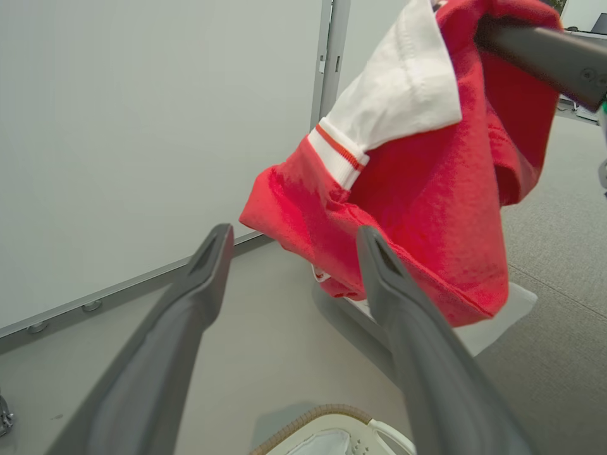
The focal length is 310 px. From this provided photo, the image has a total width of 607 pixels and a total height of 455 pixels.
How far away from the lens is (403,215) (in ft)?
0.472

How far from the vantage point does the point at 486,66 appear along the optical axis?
0.474ft

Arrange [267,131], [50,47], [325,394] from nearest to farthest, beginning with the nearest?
[50,47]
[325,394]
[267,131]

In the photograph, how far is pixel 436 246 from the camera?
133mm

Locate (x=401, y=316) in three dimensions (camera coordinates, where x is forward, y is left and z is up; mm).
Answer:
(76, -24, -21)

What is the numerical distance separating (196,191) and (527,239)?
22.30 inches

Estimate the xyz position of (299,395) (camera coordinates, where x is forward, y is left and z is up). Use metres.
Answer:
(0.554, 0.007, -0.302)

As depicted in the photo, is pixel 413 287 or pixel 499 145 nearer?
pixel 413 287

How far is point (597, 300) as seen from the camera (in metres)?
0.351

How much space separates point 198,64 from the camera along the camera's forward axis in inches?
19.98

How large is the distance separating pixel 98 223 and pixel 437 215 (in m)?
0.575

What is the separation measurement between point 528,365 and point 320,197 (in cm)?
40.2

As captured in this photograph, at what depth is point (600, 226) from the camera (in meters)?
0.425

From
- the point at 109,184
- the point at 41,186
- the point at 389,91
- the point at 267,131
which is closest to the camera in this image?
the point at 389,91

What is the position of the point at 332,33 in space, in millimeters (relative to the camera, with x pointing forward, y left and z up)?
(671, -65, 435)

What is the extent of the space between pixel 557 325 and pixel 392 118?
1.257 ft

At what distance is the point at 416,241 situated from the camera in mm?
139

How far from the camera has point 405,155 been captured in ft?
0.463

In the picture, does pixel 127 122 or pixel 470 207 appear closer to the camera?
pixel 470 207

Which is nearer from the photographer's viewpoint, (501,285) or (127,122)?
(501,285)

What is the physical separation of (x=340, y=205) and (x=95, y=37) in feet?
1.567

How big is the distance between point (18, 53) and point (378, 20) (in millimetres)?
721

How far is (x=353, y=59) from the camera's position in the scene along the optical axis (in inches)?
29.14
